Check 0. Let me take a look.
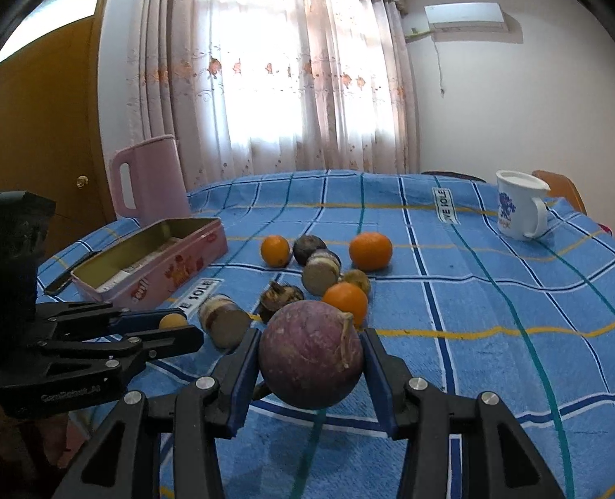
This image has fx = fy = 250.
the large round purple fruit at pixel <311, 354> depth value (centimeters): 8.6
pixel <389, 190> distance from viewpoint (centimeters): 45.1
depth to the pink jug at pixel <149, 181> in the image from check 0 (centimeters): 48.2
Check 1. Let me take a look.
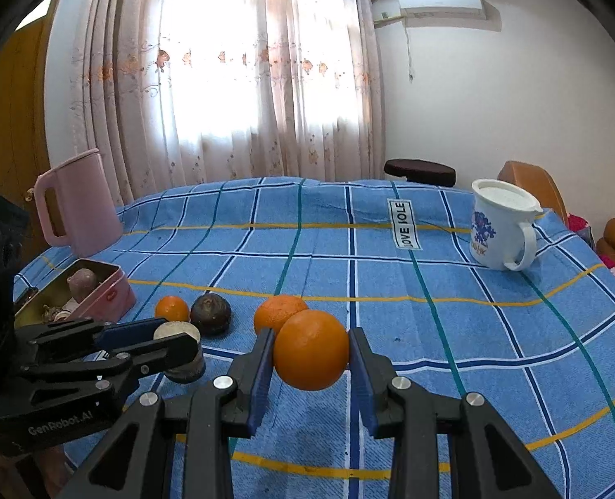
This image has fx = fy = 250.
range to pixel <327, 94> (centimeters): 164.7
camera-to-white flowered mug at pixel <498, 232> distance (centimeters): 23.8
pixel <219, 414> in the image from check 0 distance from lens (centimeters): 6.3
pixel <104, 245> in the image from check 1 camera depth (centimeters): 41.2
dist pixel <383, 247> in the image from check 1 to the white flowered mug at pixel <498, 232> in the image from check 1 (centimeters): 15.4
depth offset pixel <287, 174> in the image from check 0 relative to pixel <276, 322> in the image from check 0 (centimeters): 46.3
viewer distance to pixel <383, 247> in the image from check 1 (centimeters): 32.1
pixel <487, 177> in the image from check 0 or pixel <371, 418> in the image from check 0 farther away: pixel <487, 177> in the image from check 0
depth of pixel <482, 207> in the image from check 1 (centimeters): 24.7
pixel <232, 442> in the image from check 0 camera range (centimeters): 10.4
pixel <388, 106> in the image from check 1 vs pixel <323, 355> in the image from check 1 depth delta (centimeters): 204.0
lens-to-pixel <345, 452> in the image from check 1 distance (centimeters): 11.0
